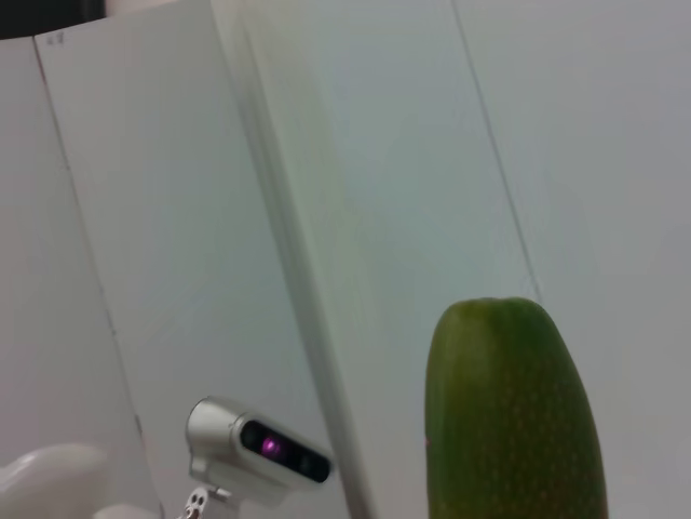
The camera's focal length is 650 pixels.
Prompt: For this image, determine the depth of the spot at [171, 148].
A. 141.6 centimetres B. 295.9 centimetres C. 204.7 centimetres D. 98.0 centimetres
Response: A

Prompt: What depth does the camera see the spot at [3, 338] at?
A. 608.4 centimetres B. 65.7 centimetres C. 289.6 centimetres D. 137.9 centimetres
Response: D

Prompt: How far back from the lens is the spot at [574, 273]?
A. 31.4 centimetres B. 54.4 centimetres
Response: B

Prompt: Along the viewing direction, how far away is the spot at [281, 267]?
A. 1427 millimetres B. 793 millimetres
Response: A

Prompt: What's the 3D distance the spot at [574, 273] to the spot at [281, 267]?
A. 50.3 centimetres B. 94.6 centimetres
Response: B

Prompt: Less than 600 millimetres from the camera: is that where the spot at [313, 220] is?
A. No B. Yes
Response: A

